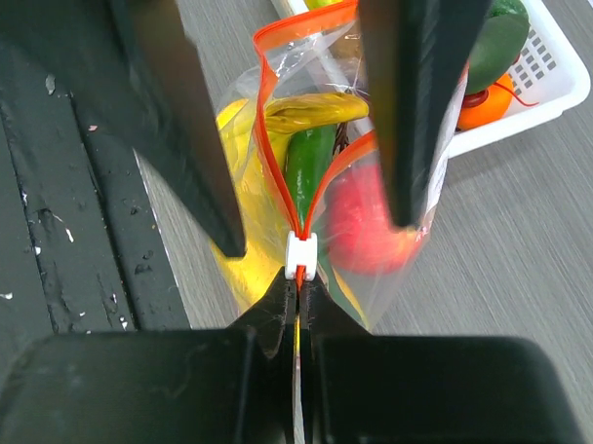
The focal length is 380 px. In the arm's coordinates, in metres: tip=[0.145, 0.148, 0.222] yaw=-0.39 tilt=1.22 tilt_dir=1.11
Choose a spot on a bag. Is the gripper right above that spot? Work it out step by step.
Bag: pixel (296, 127)
Spot straight below the gripper: (299, 279)
Gap right in the image: about 0.001 m
Gap up in the image: about 0.082 m
Image right, in the arm's axes = (cos(yaw), sin(yaw)) = (cos(-0.39), sin(-0.39)) = (0.925, -0.380)
Image up, in the arm's axes = (-sin(yaw), cos(yaw)) = (0.380, 0.925)
Move = gap right * image right + gap up * image up = 0.001 * (0.925, -0.380) + 0.082 * (0.380, 0.925) = (0.032, 0.075) m
New position = tip + move = (0.145, 0.148) + (0.032, 0.075) = (0.177, 0.223) m
Distance to move = sqrt(0.032^2 + 0.075^2) = 0.082 m
Lined up (within 0.02 m)? 0.082 >= 0.02, so no
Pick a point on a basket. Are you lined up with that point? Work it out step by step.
Basket: pixel (551, 75)
Spot straight below the gripper: (299, 279)
Gap right in the image: about 0.289 m
Gap up in the image: about 0.259 m
Image right, in the arm's axes = (cos(yaw), sin(yaw)) = (cos(-0.39), sin(-0.39)) = (0.925, -0.380)
Image up, in the arm's axes = (-sin(yaw), cos(yaw)) = (0.380, 0.925)
Move = gap right * image right + gap up * image up = 0.289 * (0.925, -0.380) + 0.259 * (0.380, 0.925) = (0.366, 0.130) m
New position = tip + move = (0.145, 0.148) + (0.366, 0.130) = (0.511, 0.278) m
Distance to move = sqrt(0.366^2 + 0.130^2) = 0.388 m
Lined up (within 0.02 m)? 0.388 >= 0.02, so no
